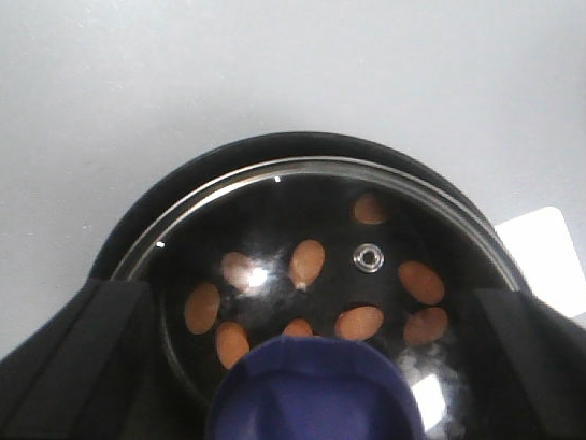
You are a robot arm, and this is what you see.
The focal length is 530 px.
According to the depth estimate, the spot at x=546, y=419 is 7.8 cm from the camera.
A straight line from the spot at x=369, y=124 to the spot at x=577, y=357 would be 20.7 cm long.
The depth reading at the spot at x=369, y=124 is 27.7 cm.
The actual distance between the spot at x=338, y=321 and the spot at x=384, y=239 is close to 4.9 cm.
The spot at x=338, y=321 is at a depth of 27.5 cm.
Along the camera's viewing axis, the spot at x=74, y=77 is 27.8 cm out.
